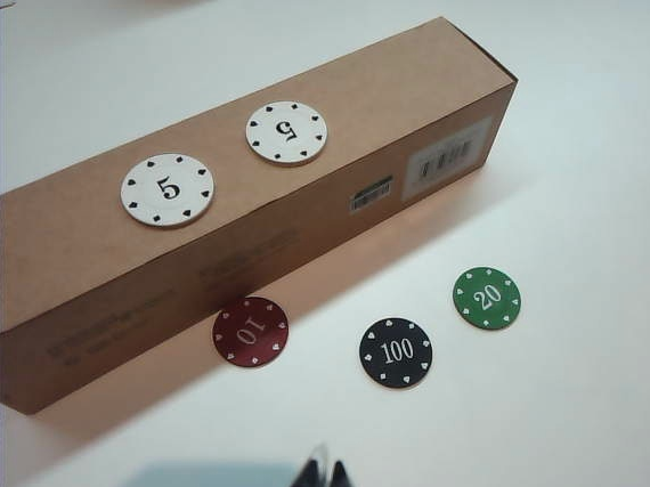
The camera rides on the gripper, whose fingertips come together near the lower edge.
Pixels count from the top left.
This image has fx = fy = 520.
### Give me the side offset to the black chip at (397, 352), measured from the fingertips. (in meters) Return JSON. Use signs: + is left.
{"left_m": -0.020}

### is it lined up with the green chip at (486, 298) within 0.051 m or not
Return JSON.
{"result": false}

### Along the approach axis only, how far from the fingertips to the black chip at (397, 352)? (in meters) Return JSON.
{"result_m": 0.153}

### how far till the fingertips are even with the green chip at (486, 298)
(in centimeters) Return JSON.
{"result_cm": 18.5}

